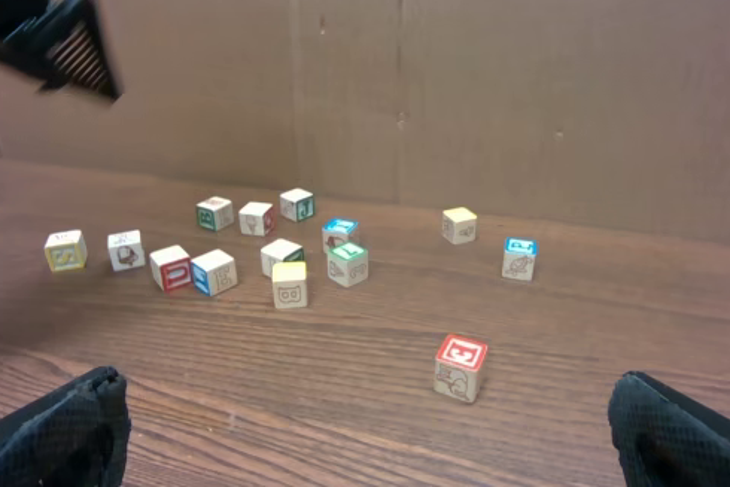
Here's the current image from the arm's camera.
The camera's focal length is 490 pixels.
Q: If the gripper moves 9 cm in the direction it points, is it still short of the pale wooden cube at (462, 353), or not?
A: yes
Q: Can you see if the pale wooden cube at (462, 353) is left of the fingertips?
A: no
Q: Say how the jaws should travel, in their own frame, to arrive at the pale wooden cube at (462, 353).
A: 5.6 cm to the right, then 15.4 cm down, then 19.4 cm forward
